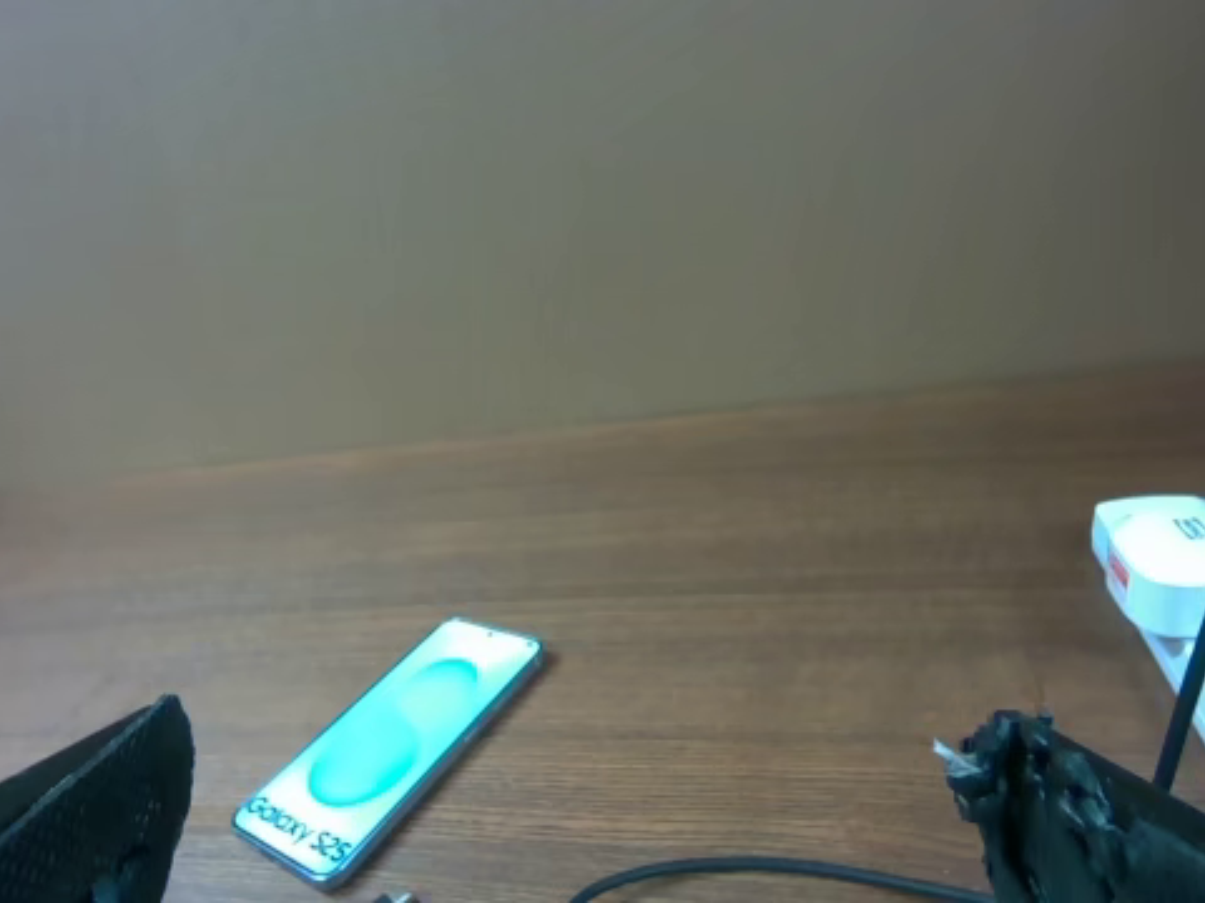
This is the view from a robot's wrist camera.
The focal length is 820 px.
Give an estimate of the overall length of the phone.
Answer: around 0.141 metres
